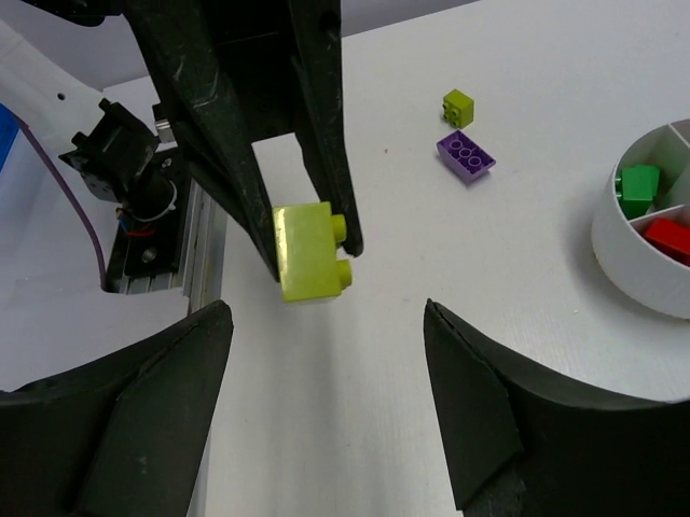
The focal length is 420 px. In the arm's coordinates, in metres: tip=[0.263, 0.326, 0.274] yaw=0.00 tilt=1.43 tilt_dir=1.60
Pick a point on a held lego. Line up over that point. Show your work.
Held lego: at (307, 253)
Spot straight below the gripper: (327, 311)
Gap right in the image ≈ -0.002 m
Gap up in the image ≈ 0.011 m
Image right, in the arm's axes = (cos(yaw), sin(yaw)) = (cos(0.00), sin(0.00)) = (1.000, 0.000)
Image up, in the arm's axes = (-sin(yaw), cos(yaw)) = (0.000, 1.000)
Move = gap right · image right + gap up · image up = -0.002 · (1.000, 0.000) + 0.011 · (0.000, 1.000) = (-0.002, 0.011) m
New position = tip + move = (0.263, 0.326) + (-0.002, 0.011) = (0.261, 0.337) m
Length of the move = √((-0.002)² + 0.011²) = 0.011 m
Lined up before moving (within 0.02 m)? 0.011 < 0.02, so yes
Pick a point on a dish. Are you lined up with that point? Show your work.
Dish: at (631, 268)
Spot straight below the gripper: (327, 311)
Gap right in the image ≈ 0.195 m
Gap up in the image ≈ 0.103 m
Image right, in the arm's axes = (cos(yaw), sin(yaw)) = (cos(0.00), sin(0.00)) = (1.000, 0.000)
Image up, in the arm's axes = (-sin(yaw), cos(yaw)) = (0.000, 1.000)
Move = gap right · image right + gap up · image up = 0.195 · (1.000, 0.000) + 0.103 · (0.000, 1.000) = (0.195, 0.103) m
New position = tip + move = (0.263, 0.326) + (0.195, 0.103) = (0.458, 0.429) m
Length of the move = √(0.195² + 0.103²) = 0.221 m
Lined up (within 0.02 m)? 0.221 ≥ 0.02, so no
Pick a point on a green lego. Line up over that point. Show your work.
Green lego: at (639, 190)
Spot straight below the gripper: (327, 311)
Gap right in the image ≈ 0.204 m
Gap up in the image ≈ 0.151 m
Image right, in the arm's axes = (cos(yaw), sin(yaw)) = (cos(0.00), sin(0.00)) = (1.000, 0.000)
Image up, in the arm's axes = (-sin(yaw), cos(yaw)) = (0.000, 1.000)
Move = gap right · image right + gap up · image up = 0.204 · (1.000, 0.000) + 0.151 · (0.000, 1.000) = (0.204, 0.151) m
New position = tip + move = (0.263, 0.326) + (0.204, 0.151) = (0.467, 0.477) m
Length of the move = √(0.204² + 0.151²) = 0.254 m
Lined up before moving (within 0.02 m)? 0.254 ≥ 0.02, so no
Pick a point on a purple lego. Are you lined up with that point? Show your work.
Purple lego: at (466, 154)
Spot straight below the gripper: (327, 311)
Gap right in the image ≈ 0.096 m
Gap up in the image ≈ 0.283 m
Image right, in the arm's axes = (cos(yaw), sin(yaw)) = (cos(0.00), sin(0.00)) = (1.000, 0.000)
Image up, in the arm's axes = (-sin(yaw), cos(yaw)) = (0.000, 1.000)
Move = gap right · image right + gap up · image up = 0.096 · (1.000, 0.000) + 0.283 · (0.000, 1.000) = (0.096, 0.283) m
New position = tip + move = (0.263, 0.326) + (0.096, 0.283) = (0.359, 0.609) m
Length of the move = √(0.096² + 0.283²) = 0.299 m
Lined up (within 0.02 m)? 0.299 ≥ 0.02, so no
